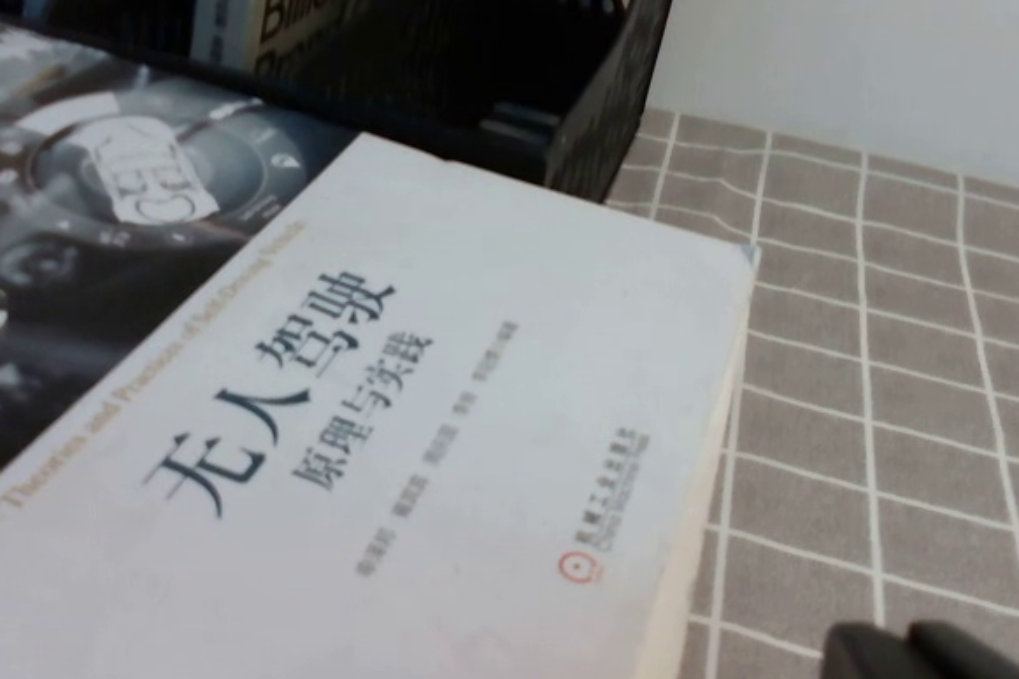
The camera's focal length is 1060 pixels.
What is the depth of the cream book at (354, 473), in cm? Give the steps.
Physical span ~ 12.1 cm
Edge pixels: (0, 473), (712, 473)
Span in pixels = 712 - 0 = 712 px
Distance from the camera = focal length * physical span / span in pixels = 1060 * 12.1 / 712 = 18.0 cm
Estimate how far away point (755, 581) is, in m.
0.32
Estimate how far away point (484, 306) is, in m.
0.22
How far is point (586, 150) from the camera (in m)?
0.37
